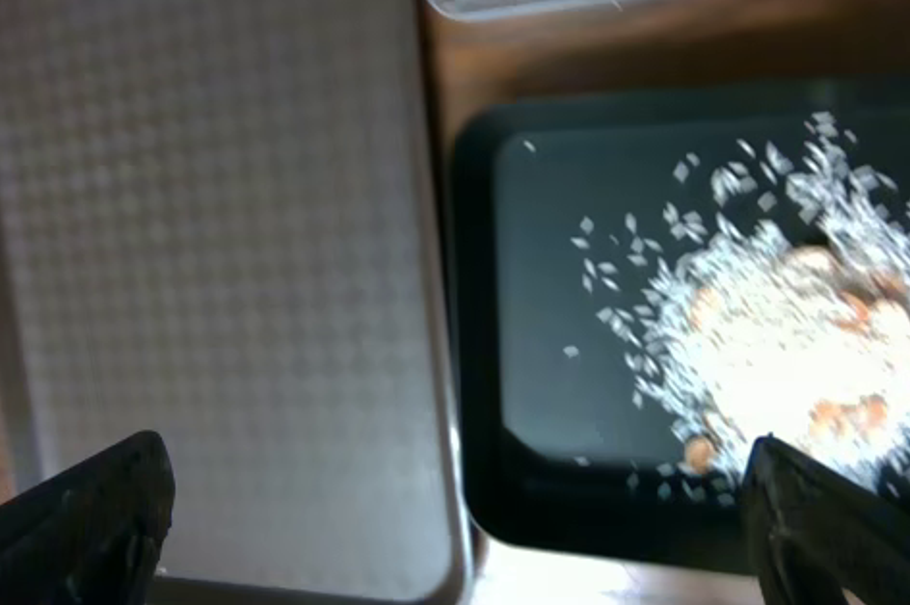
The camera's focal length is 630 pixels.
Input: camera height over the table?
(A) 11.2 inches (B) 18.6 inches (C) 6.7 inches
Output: A
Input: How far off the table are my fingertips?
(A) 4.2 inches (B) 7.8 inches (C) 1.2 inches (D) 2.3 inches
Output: B
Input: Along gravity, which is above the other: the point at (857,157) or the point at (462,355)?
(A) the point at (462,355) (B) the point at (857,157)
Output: A
